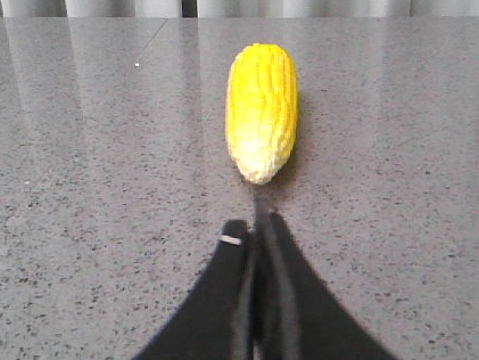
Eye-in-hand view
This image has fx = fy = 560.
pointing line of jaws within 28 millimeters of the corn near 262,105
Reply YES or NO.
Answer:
NO.
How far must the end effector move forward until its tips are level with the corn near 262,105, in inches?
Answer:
About 9 inches, forward only.
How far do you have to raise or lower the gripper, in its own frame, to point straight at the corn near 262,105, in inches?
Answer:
The gripper should go 2 inches down.
